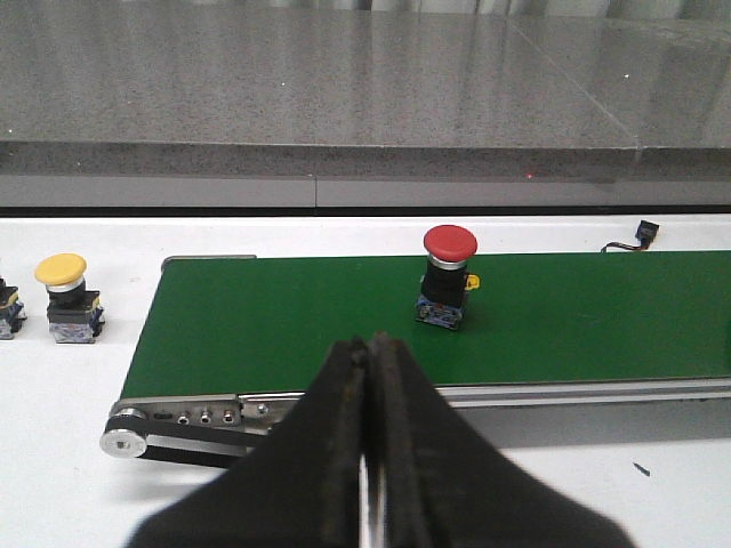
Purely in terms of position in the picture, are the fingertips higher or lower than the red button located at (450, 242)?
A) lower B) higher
A
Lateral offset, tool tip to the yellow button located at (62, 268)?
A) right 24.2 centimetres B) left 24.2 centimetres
B
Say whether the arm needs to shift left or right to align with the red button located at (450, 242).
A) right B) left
A
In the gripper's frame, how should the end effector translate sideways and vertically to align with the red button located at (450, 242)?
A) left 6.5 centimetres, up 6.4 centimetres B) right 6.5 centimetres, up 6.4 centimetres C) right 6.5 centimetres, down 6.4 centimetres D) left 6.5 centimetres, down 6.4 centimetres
C
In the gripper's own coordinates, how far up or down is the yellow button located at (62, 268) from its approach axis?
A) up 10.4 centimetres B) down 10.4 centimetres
B
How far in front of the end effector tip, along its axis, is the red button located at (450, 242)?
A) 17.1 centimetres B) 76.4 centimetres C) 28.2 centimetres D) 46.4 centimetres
C
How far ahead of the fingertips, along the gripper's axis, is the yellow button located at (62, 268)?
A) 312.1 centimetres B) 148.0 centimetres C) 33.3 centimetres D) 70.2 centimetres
C
